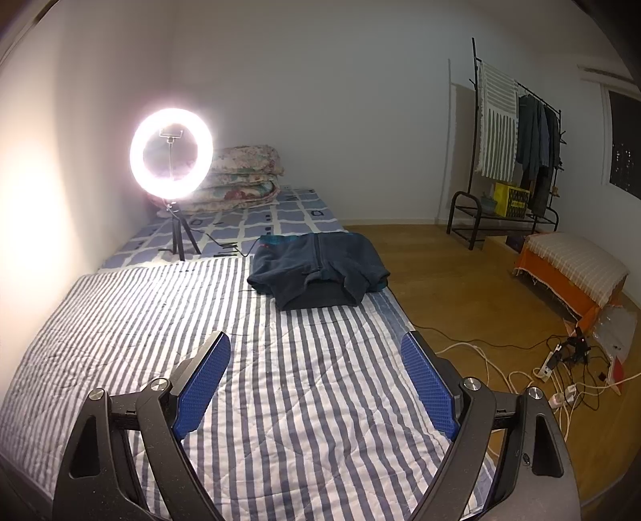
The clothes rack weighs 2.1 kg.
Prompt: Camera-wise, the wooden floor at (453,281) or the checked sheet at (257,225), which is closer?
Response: checked sheet

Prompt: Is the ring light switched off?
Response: No, the ring light is on.

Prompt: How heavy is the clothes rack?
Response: The clothes rack weighs 2.1 kg.

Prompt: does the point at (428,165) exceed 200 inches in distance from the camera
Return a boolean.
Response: false

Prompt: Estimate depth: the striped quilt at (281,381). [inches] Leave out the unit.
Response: 13.3

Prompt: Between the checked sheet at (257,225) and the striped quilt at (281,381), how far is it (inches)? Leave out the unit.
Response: 28.1

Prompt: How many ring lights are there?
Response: There is one ring light.

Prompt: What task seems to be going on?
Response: Folding a dark garment

